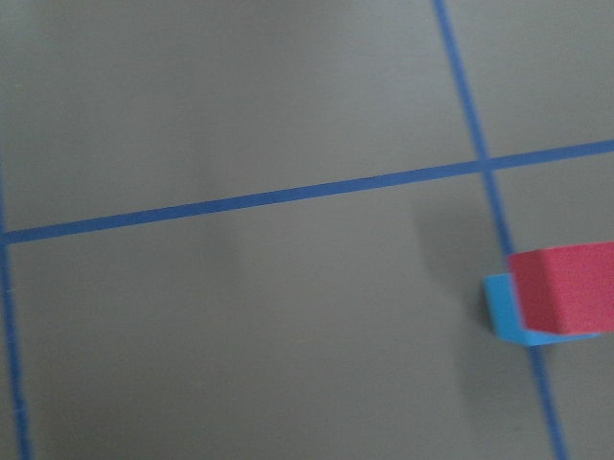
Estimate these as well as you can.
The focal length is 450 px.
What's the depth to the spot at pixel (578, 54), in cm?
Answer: 37.5 cm
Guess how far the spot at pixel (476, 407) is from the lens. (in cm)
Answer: 34.0 cm
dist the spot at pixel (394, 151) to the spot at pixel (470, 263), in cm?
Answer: 10.8 cm
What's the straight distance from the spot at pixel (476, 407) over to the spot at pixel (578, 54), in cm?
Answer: 30.5 cm
